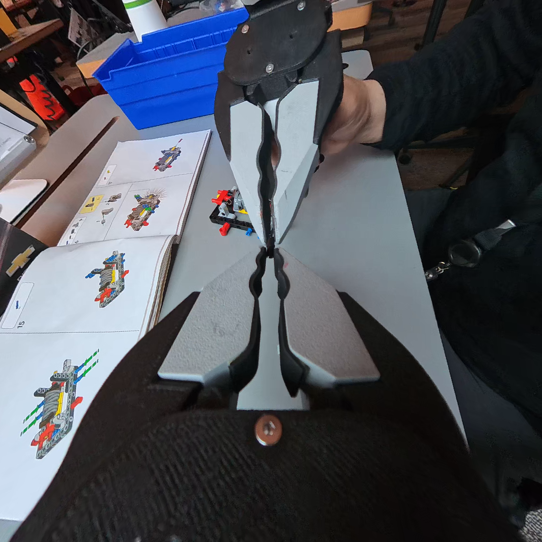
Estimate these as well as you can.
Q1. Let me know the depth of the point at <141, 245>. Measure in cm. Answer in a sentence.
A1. The point at <141, 245> sits about 28.6 centimetres away.

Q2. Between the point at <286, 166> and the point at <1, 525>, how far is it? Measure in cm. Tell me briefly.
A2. Looks like 33.3 centimetres.

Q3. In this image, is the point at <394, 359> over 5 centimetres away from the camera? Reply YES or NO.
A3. YES

